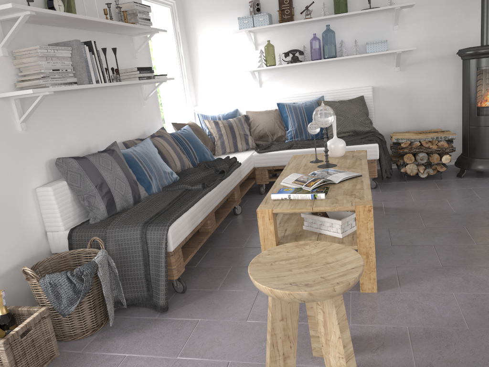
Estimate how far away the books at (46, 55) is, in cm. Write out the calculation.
Edges: (15, 56), (71, 53)
True span ≈ 33.1 cm
Span in the image = √((71 - 15)² + (56 - 53)²) = 56 px
Focal length ≈ 420 px
Distance = focal length × true span / span in the image = 420 × 33.1 / 56 = 248.2 cm
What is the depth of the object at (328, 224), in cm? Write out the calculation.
Edges: (303, 226), (355, 223)
True span ≈ 30.5 cm
Span in the image = √((355 - 303)² + (226 - 223)²) = 52 px
Distance = focal length × true span / span in the image = 420 × 30.5 / 52 = 246.3 cm
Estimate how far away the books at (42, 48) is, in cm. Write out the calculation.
Edges: (12, 50), (71, 47)
True span ≈ 34.4 cm
Span in the image = √((71 - 12)² + (50 - 47)²) = 59 px
Distance = focal length × true span / span in the image = 420 × 34.4 / 59 = 244.9 cm
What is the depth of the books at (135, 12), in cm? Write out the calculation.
Edges: (124, 10), (149, 12)
True span ≈ 20.6 cm
Span in the image = √((149 - 124)² + (12 - 10)²) = 25 px
Distance = focal length × true span / span in the image = 420 × 20.6 / 25 = 346.1 cm
